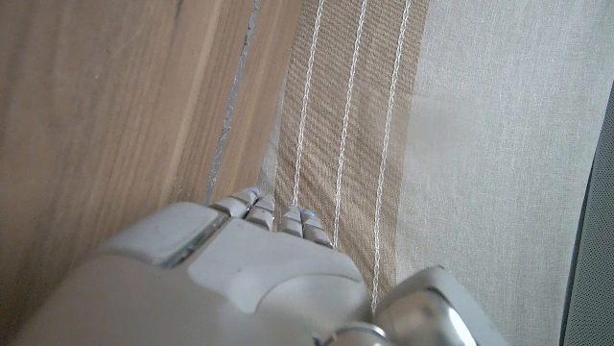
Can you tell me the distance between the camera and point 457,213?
538 mm

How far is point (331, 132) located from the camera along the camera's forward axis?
53.1 centimetres

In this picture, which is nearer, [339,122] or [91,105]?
[91,105]

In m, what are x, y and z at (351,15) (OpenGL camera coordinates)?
(0.102, 0.377, -0.532)

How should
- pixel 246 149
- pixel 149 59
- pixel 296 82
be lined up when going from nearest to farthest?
pixel 149 59, pixel 246 149, pixel 296 82

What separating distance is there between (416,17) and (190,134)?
604mm

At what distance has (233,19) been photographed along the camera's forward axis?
21.9 centimetres

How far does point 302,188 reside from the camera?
527 mm

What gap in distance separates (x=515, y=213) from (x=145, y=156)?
0.748 meters

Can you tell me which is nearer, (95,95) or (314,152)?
(95,95)

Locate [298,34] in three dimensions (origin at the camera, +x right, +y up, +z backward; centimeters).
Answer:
(-2.9, 33.5, -53.2)

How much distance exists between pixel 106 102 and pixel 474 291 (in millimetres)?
737

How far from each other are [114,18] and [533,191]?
0.794 m

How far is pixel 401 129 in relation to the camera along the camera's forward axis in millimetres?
533

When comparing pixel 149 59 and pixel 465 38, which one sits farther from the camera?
pixel 465 38

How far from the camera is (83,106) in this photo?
102 millimetres

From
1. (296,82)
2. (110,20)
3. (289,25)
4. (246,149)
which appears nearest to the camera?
(110,20)

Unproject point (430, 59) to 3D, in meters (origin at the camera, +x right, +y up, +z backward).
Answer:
(0.297, 0.278, -0.533)

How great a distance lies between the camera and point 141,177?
0.488 feet

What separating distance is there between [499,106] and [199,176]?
2.258 feet

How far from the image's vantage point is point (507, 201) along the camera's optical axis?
54.0 cm

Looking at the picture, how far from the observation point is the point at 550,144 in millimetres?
539

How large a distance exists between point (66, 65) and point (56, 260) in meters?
0.087
